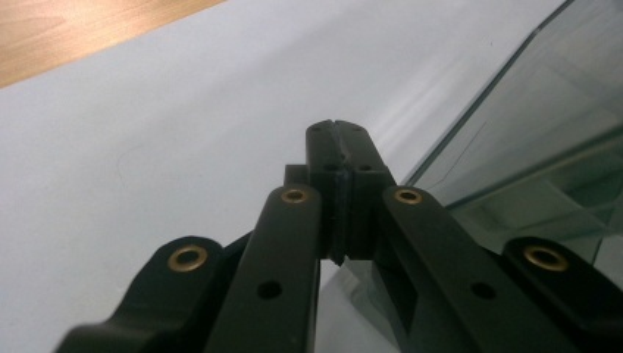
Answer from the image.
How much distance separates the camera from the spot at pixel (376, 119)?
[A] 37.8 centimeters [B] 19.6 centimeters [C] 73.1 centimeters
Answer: B
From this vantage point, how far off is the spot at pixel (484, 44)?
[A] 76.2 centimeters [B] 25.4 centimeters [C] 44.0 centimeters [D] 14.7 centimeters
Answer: B
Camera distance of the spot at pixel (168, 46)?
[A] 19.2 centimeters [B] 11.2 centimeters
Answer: A
